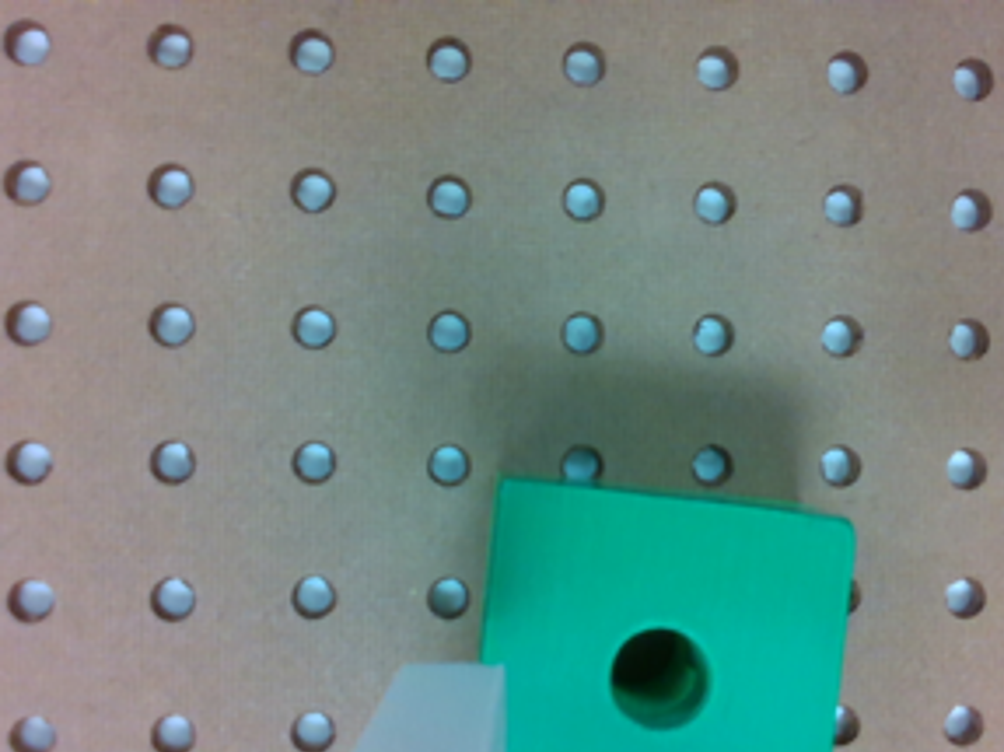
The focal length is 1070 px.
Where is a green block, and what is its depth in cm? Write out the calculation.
Position in the image: (704, 701)
Opposite edges: (484, 656), (839, 691)
Size in pixels = √((839 − 484)² + (691 − 656)²) = 357 px
True size ≈ 5.9 cm
Distance from the camera = focal length × true size ÷ size in pixels = 1070 × 5.9 ÷ 357 = 17.7 cm
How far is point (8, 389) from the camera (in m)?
0.196
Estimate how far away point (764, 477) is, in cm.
20.8
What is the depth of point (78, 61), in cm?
19.5
